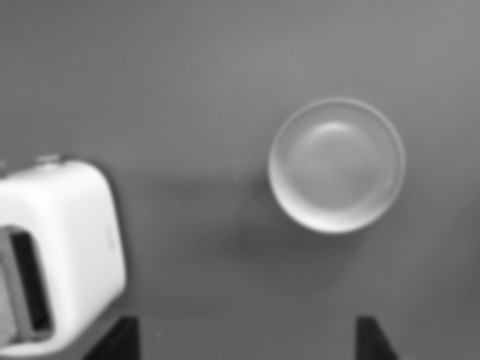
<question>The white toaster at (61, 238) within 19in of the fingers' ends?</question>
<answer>Yes</answer>
